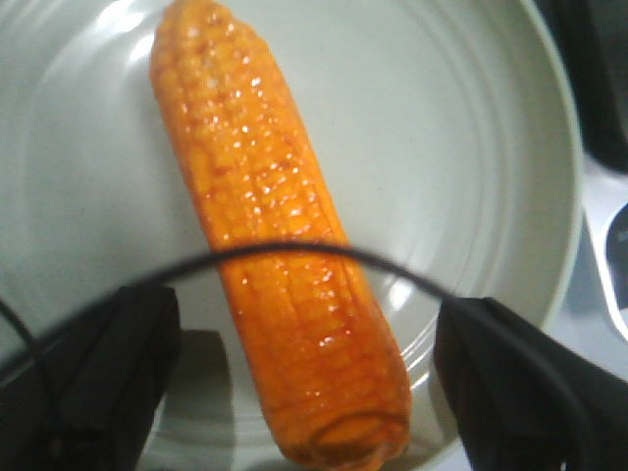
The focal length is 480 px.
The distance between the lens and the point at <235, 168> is 11.8 centimetres.
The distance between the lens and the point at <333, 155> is 15.9 centimetres.
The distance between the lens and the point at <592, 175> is 15.4 centimetres.
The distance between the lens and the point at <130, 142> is 14.9 centimetres.
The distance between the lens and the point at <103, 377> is 7.7 centimetres.
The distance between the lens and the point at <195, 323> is 14.7 centimetres.
